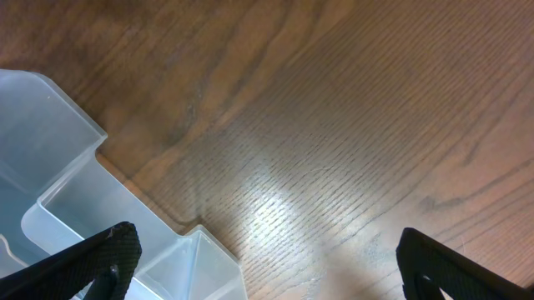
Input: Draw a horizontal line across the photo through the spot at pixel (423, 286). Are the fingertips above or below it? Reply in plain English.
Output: The fingertips appear above the spot at pixel (423, 286) in the photo.
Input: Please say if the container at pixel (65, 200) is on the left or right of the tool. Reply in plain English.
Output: Going by the photo, left.
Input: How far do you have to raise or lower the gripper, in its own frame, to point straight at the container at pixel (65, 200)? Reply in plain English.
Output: The gripper should go 5.4 cm down.
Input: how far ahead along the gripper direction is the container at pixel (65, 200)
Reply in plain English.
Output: 10.2 cm in the pointing direction.
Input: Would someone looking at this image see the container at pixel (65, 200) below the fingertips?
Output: No.
